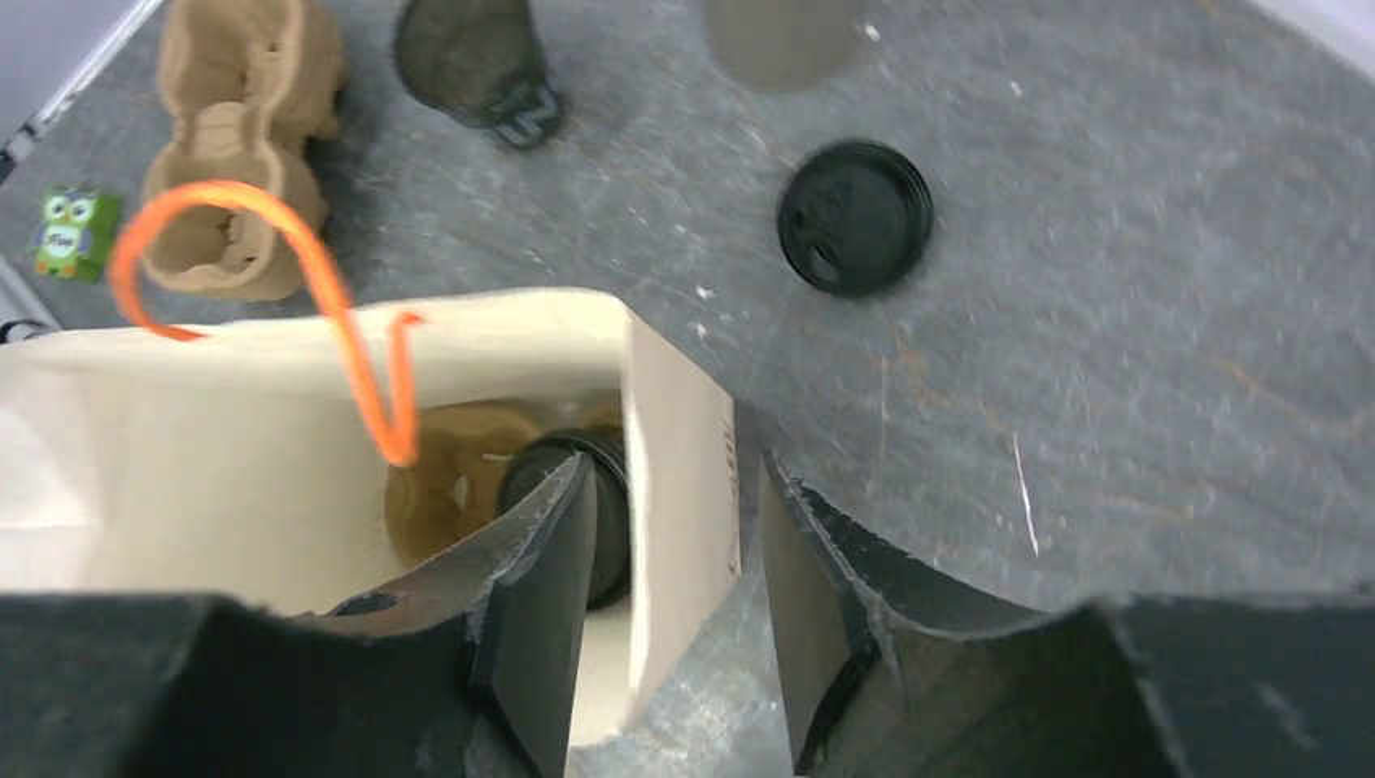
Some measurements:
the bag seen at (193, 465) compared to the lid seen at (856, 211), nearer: bag
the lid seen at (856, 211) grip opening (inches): 3.5
